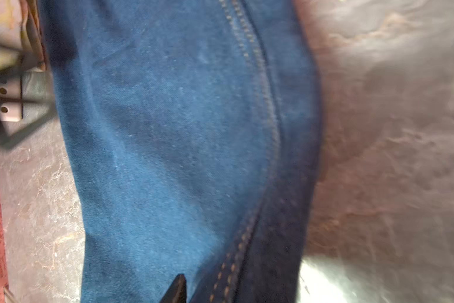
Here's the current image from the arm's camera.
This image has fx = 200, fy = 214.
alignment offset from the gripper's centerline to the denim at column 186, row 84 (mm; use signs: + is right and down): (-19, -78)
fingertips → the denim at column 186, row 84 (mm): 104
